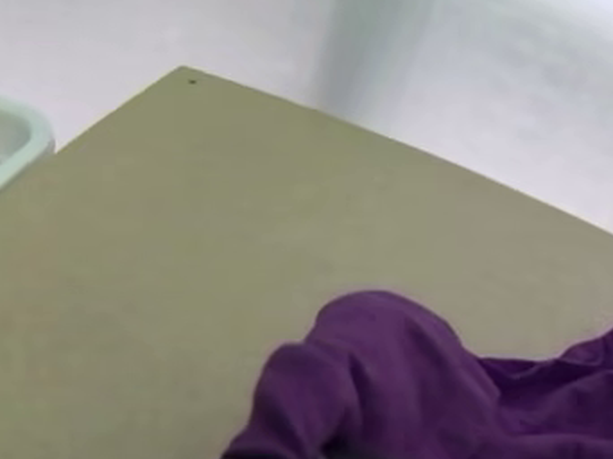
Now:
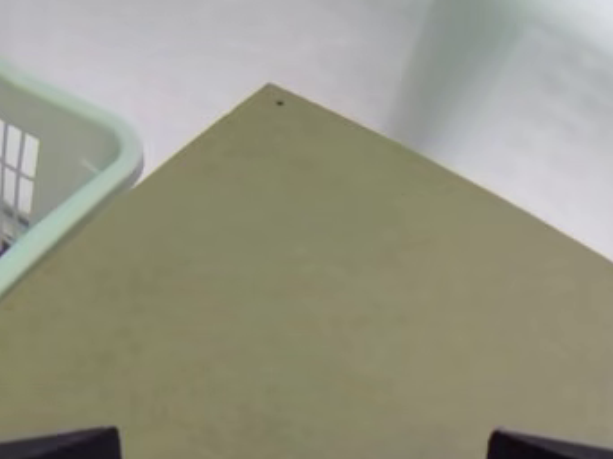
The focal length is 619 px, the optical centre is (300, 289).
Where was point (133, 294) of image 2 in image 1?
[37, 261]
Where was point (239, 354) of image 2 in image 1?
[147, 309]
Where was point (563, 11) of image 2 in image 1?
out of view
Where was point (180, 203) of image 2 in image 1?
[88, 175]
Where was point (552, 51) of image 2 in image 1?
[466, 3]
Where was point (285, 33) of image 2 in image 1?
[198, 19]
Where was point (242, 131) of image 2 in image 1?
[154, 109]
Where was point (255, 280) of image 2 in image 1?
[164, 240]
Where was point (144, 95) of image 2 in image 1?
[67, 100]
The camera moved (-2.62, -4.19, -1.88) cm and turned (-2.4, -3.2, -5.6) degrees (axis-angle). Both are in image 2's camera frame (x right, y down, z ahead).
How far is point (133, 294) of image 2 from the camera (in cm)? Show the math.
In image 1: (37, 261)
Lens distortion: too large to triangulate
Estimated depth ≈ 31.9 cm
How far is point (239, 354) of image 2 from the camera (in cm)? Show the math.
In image 1: (147, 309)
Lens distortion: small
Corrected for the turn = (147, 309) rotated by (2.4, 3.2, 5.6) degrees = (183, 270)
Parallax in y = 270 − 354 = -84 px
Pixels from centre = 270 − 289 = -19 px
Depth = (focal length × move down − pixels from centre × move ahead) / parallax = (619 × (-4.19) − (-19) × (-1.88)) / (-84) = (-2593.61 − 35.72) / (-84) = -2629.33 / (-84) = 31.3 cm
